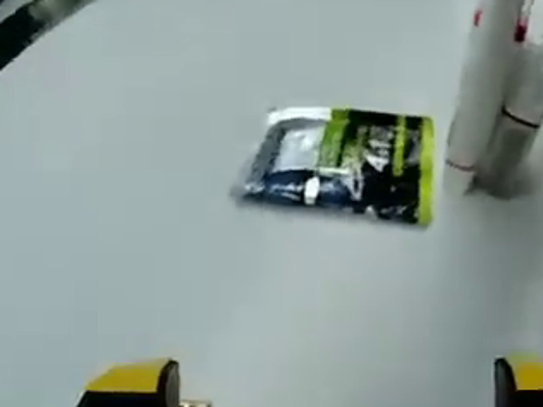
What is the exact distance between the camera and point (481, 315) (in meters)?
0.204

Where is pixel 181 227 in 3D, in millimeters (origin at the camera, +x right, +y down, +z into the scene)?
(-75, 19, 294)

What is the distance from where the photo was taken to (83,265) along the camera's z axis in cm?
29.2

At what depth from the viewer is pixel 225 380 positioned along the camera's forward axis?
216mm

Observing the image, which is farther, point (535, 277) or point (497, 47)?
point (535, 277)

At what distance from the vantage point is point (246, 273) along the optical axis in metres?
0.259

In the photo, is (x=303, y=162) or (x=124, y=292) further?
(x=303, y=162)

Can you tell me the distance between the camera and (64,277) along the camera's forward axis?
289 millimetres

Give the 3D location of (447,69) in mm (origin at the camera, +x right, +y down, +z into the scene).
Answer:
(192, -152, 354)

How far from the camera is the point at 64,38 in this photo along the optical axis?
0.679 m

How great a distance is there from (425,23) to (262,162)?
0.318 metres

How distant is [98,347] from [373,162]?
0.267 metres

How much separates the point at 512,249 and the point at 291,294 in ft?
0.545

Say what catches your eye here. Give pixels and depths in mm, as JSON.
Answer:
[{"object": "white round table", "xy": [85, 215], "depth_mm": 327}, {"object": "green-and-black flat packet", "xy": [346, 164], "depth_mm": 296}]

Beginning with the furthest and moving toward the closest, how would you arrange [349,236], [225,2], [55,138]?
1. [225,2]
2. [55,138]
3. [349,236]

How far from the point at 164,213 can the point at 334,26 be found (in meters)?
0.330

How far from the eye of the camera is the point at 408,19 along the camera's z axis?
433mm

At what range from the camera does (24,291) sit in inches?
11.39
